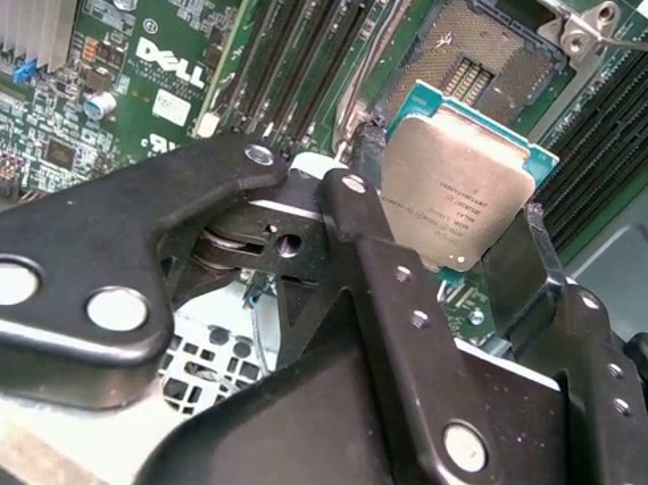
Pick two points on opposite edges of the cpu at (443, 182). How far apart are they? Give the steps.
Real size ≈ 4.2 cm
Endpoints: (385, 149), (510, 221)
Size in the image = sqrt((510 - 385)^2 + (221 - 149)^2) = 144 px
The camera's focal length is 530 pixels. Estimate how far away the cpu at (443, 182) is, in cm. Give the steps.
Depth = focal length * real size / size in the image = 530 * 4.2 / 144 = 15.5 cm
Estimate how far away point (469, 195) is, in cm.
14.7
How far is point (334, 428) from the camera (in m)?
0.063
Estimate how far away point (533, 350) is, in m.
0.119
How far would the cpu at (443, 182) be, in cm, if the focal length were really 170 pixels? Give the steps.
Depth = focal length * real size / size in the image = 170 * 4.2 / 144 = 5.0 cm
